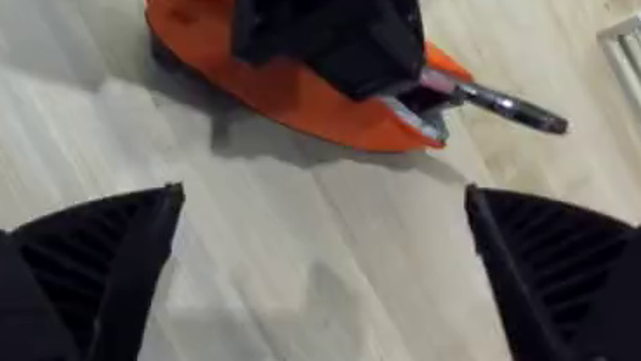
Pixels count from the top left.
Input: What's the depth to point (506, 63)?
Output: About 0.542 m.
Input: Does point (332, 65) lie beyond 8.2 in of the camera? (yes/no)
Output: yes
